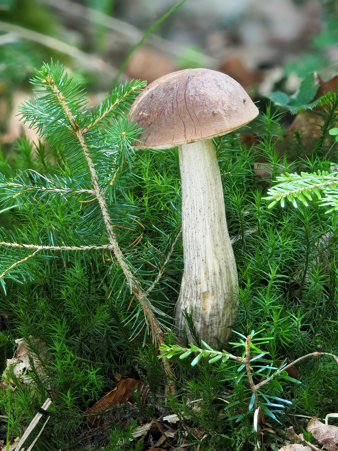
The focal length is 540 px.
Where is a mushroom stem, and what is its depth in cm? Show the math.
Pixel: (206, 247)
Opposite edges: (199, 141), (213, 347)
Apparent size = sqrt((213 - 199)^2 + (347 - 141)^2) = 206 px
True size ≈ 12.5 cm
Depth = focal length * true size / apparent size = 540 * 12.5 / 206 = 32.8 cm
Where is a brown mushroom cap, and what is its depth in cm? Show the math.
Pixel: (190, 108)
Opposite edges: (130, 119), (249, 97)
Apparent size = sqrt((249 - 130)^2 + (119 - 97)^2) = 121 px
True size ≈ 6.5 cm
Depth = focal length * true size / apparent size = 540 * 6.5 / 121 = 29.0 cm
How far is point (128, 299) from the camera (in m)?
0.339
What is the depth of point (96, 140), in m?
0.277
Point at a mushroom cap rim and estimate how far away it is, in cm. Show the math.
Pixel: (182, 142)
Opposite edges: (132, 147), (246, 124)
Apparent size = sqrt((246 - 132)^2 + (147 - 124)^2) = 116 px
True size ≈ 6.4 cm
Depth = focal length * true size / apparent size = 540 * 6.4 / 116 = 29.8 cm
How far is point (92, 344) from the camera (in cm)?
33.6
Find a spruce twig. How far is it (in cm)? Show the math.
Pixel: (108, 221)
Opposite edges: (49, 75), (173, 393)
Apparent size = sqrt((173 - 49)^2 + (393 - 75)^2) = 341 px
True size ≈ 18.1 cm
Depth = focal length * true size / apparent size = 540 * 18.1 / 341 = 28.7 cm
